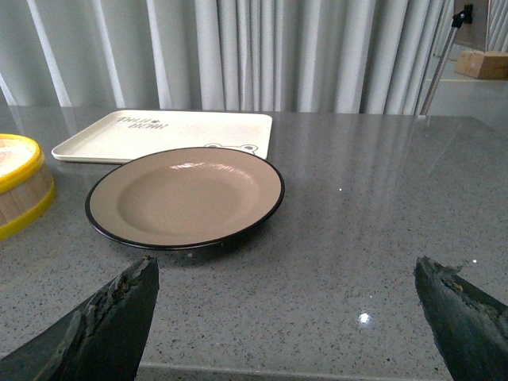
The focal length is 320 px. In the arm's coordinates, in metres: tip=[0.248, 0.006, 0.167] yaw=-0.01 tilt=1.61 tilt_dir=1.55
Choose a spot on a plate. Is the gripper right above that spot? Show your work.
Plate: at (186, 198)
Going straight down, the gripper lands: below the picture
Gap right in the picture ≈ -0.098 m
Gap up in the picture ≈ 0.277 m
Picture right, in the arm's axes = (cos(yaw), sin(yaw)) = (cos(-0.01), sin(-0.01)) = (1.000, -0.010)
Picture up, in the arm's axes = (-sin(yaw), cos(yaw)) = (0.010, 1.000)
Move = gap right × picture right + gap up × picture up = -0.098 × (1.000, -0.010) + 0.277 × (0.010, 1.000) = (-0.095, 0.278) m
Goal = tip + move = (0.248, 0.006) + (-0.095, 0.278) = (0.153, 0.284) m
Length of the move = √((-0.095)² + 0.278²) = 0.294 m
Lined up (within 0.02 m)? 0.294 ≥ 0.02, so no
